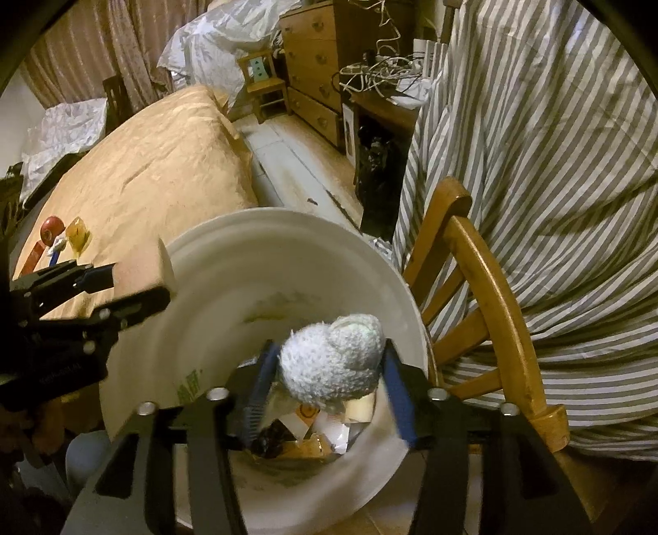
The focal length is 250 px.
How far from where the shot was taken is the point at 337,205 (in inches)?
40.14

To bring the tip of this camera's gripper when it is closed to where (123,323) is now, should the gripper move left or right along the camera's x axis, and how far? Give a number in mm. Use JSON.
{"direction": "left", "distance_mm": 120}

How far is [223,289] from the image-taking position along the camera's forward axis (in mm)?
259

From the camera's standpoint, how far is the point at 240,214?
0.201 metres

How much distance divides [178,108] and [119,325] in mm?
907

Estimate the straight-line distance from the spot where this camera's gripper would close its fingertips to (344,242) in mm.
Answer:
97

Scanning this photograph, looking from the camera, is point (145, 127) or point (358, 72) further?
point (358, 72)

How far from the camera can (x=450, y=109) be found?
1.363 feet

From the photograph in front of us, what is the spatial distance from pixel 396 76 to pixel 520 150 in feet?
2.090

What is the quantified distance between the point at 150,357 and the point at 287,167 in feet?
3.995

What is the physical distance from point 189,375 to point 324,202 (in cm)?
91.0

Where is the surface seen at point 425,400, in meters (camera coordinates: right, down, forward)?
(0.031, 0.039, 0.069)

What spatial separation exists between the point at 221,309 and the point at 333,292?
0.137 meters

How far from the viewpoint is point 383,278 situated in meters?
0.187

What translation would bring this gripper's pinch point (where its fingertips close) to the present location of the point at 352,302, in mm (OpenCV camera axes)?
(22, -13, 113)

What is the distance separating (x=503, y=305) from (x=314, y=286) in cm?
18.5

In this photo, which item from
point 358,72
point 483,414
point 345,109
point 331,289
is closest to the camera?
point 483,414

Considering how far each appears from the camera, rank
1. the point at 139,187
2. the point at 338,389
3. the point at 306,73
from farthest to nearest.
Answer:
the point at 306,73
the point at 139,187
the point at 338,389

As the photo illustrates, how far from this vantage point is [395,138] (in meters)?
0.609

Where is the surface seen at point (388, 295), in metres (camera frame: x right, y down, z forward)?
(0.045, 0.014, 0.187)

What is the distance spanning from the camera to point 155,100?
1562 mm

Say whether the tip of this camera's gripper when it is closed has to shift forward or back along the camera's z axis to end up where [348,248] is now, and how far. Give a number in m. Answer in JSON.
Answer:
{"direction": "forward", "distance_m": 0.073}

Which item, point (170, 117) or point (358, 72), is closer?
point (170, 117)

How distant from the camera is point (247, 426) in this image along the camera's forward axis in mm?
63

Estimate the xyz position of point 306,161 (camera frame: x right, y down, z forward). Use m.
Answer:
(-0.119, -0.615, 1.233)

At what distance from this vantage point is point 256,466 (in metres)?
0.223
